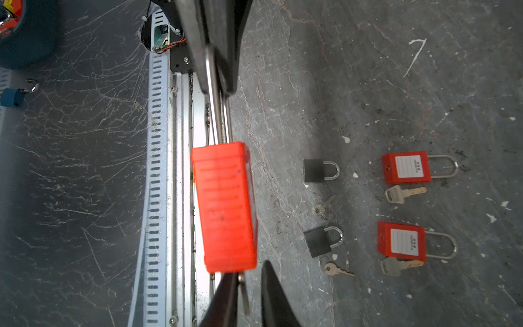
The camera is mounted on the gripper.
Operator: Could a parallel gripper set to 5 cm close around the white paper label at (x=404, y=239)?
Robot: yes
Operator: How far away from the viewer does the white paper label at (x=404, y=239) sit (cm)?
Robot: 23.1 cm
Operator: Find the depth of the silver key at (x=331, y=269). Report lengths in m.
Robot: 0.254 m
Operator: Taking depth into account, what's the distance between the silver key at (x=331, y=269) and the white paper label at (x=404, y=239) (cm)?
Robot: 9.7 cm
